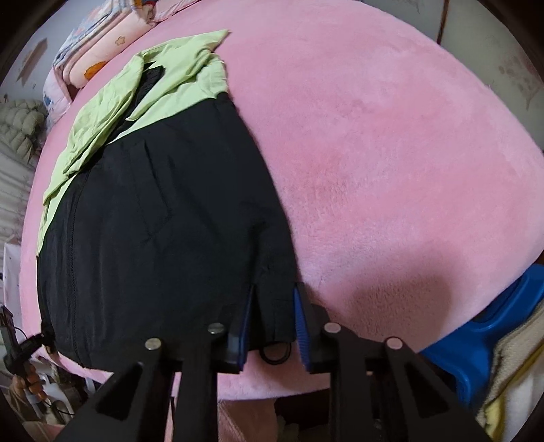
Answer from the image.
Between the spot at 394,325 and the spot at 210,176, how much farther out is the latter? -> 50 millimetres
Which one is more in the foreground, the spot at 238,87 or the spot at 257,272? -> the spot at 257,272
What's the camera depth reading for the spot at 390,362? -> 53 millimetres
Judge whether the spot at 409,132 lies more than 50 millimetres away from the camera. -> yes
